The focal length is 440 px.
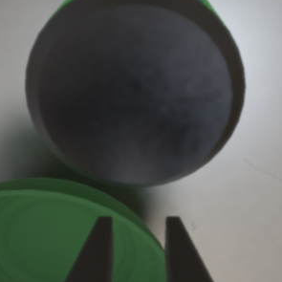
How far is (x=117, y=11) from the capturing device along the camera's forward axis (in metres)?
0.092

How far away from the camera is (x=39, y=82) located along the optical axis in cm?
9.9

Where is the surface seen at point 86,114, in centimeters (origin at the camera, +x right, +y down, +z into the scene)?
(-1.3, -0.6, 10.3)

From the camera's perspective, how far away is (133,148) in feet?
0.352

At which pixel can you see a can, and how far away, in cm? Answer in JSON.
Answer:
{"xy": [135, 75], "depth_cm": 9.9}

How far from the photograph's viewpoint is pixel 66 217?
0.919 feet

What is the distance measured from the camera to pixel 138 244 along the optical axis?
27.3cm

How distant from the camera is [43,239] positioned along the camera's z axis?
289 mm

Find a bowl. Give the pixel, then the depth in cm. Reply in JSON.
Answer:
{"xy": [27, 246], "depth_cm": 29.1}

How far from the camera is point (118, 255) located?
292 mm

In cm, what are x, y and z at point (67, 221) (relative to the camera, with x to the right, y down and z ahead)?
(-4.7, 5.1, 28.2)

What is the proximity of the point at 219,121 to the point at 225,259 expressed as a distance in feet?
0.716

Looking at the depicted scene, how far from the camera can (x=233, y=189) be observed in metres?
0.274
